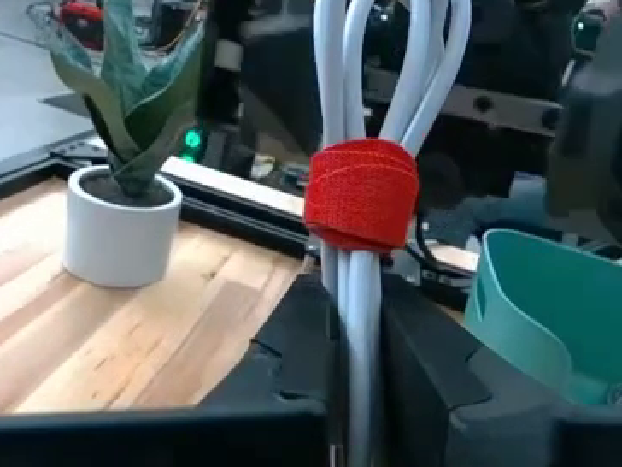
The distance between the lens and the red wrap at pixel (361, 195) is 9.2 cm.
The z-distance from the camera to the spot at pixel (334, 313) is 9.2 cm.
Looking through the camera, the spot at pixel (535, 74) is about 18.0 cm away.
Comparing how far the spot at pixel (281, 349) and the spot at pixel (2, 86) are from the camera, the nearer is the spot at pixel (281, 349).
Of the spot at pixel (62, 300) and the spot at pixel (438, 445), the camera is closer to the spot at pixel (438, 445).
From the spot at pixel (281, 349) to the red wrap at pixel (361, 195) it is 3.0 cm.
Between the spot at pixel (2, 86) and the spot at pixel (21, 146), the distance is 104.6 cm.
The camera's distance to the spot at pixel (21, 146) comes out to 279.5 cm.
